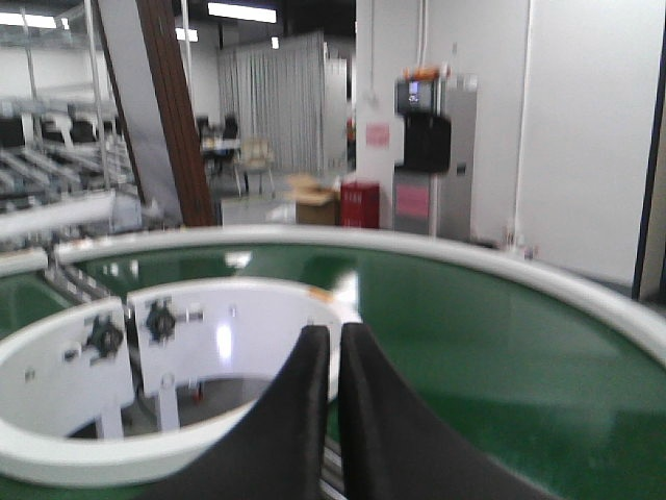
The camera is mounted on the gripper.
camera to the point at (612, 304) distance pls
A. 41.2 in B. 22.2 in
A
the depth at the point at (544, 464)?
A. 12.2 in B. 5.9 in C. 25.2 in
C
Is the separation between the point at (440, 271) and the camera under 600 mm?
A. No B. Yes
A
